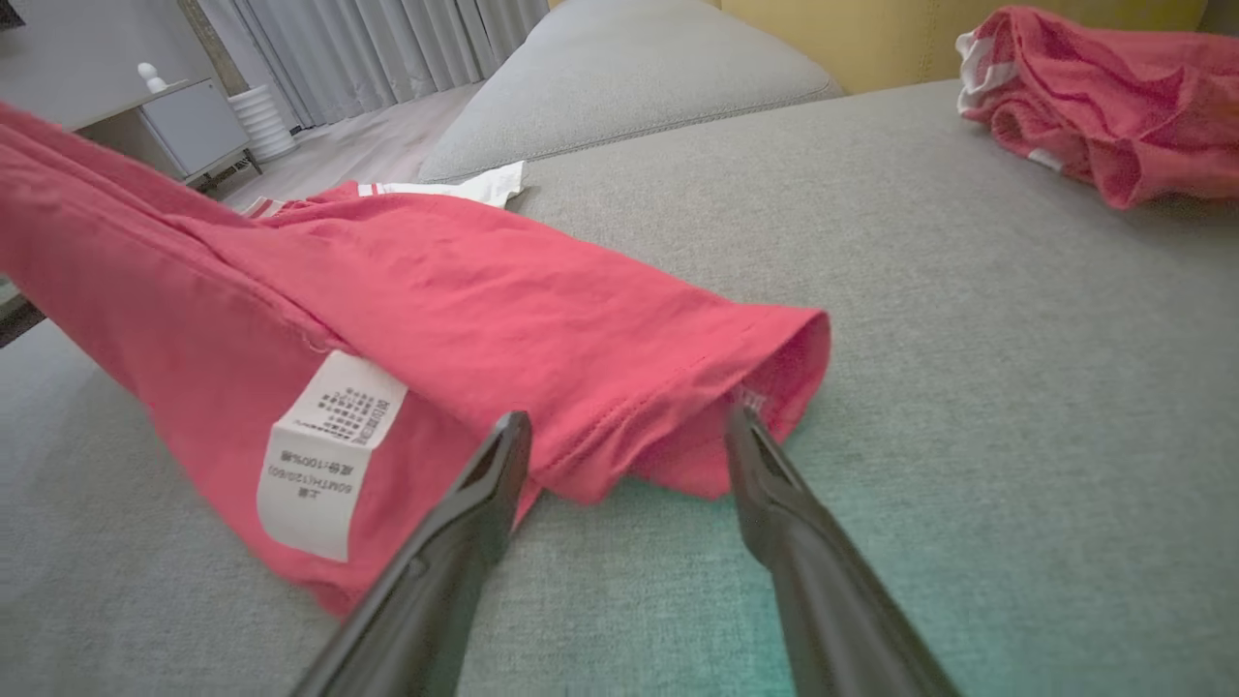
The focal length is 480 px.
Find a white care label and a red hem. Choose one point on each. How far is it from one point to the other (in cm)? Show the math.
White care label: pixel (325, 450), depth ≈ 13.4 cm
Red hem: pixel (677, 388), depth ≈ 13.4 cm
Gap in the image plane ≈ 10.1 cm
Depth gap = 13.4 - 13.4 = 0.0 cm
Straight-line distance = √(gap in the image plane² + depth gap²) = √(10.1² + 0.0²) = 10.1 cm
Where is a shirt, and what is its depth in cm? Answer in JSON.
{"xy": [435, 290], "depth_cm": 18.8}
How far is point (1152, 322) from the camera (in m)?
0.146
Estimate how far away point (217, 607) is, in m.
0.150
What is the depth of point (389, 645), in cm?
6.0
